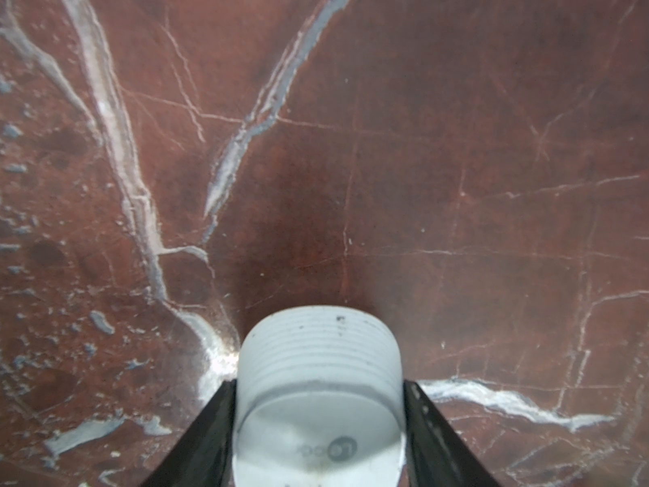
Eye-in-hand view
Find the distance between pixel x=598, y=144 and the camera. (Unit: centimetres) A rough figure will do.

About 10 centimetres

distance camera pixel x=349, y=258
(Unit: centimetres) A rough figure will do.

About 10 centimetres

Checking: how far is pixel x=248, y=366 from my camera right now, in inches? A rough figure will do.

About 3 inches

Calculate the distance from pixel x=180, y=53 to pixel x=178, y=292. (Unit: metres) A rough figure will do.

About 0.07 metres

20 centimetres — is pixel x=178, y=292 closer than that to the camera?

Yes

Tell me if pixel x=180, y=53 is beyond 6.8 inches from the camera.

No

